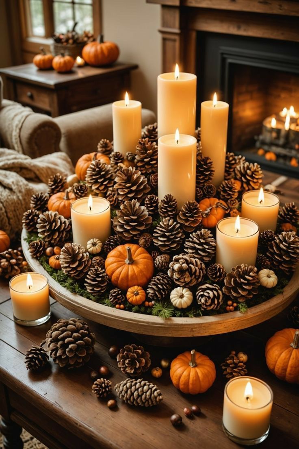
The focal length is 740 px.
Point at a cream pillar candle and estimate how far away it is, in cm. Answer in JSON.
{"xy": [215, 135], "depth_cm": 143.1}
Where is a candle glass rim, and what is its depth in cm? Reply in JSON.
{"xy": [248, 378], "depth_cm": 118.3}
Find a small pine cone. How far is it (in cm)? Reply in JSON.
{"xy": [138, 392], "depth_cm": 122.9}
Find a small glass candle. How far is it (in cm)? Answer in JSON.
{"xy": [246, 410], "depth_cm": 113.3}
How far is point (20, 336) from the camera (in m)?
1.402
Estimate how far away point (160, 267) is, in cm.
133.5
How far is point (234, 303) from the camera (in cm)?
127.9
